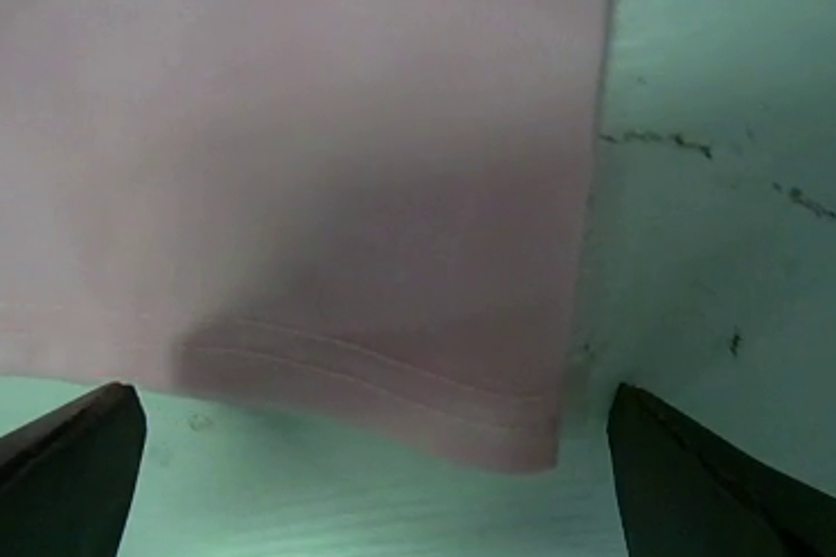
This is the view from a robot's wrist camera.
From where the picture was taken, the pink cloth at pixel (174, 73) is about 13 centimetres away.
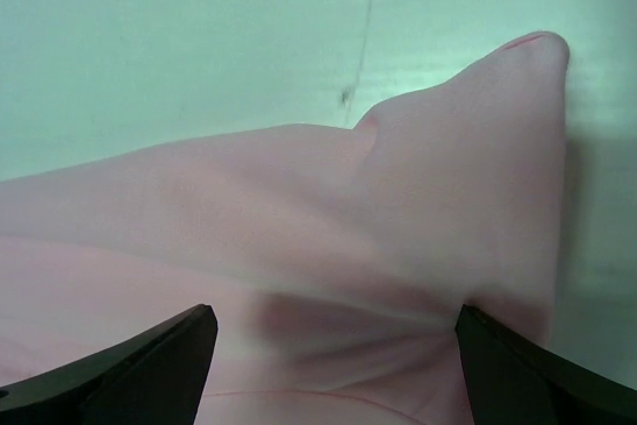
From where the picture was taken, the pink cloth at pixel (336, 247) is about 15 centimetres away.
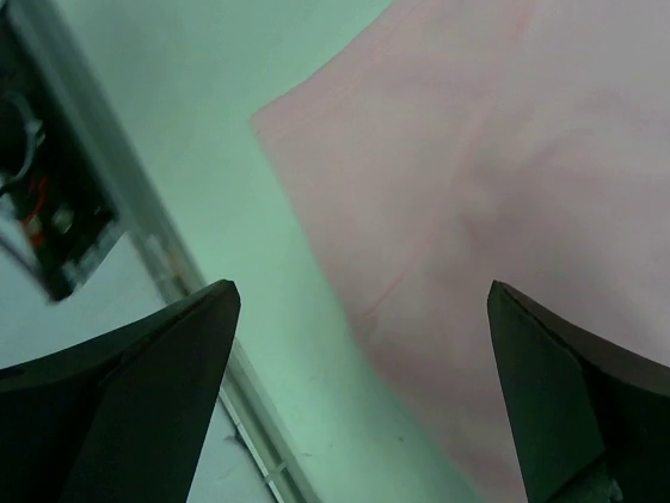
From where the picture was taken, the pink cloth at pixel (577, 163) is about 19 centimetres away.
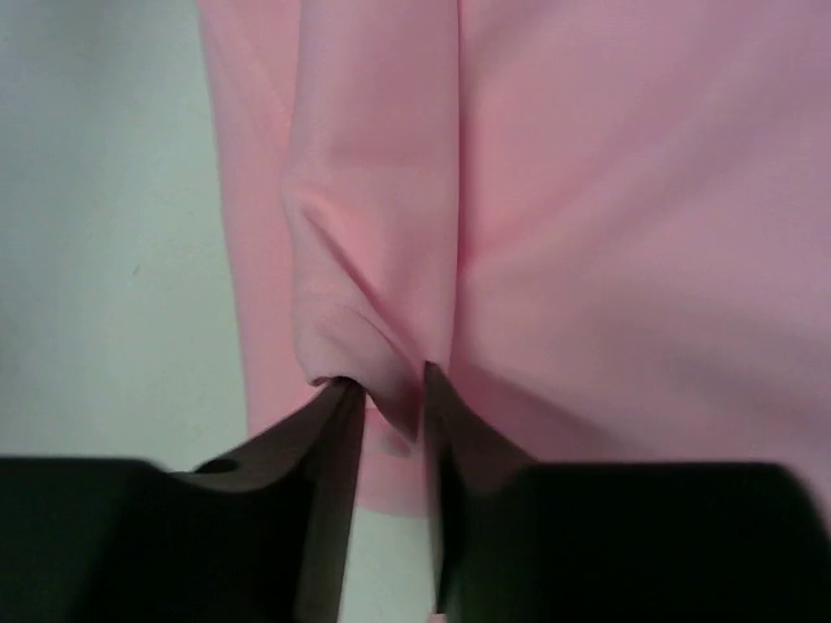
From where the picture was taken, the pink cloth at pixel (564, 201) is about 17 centimetres away.
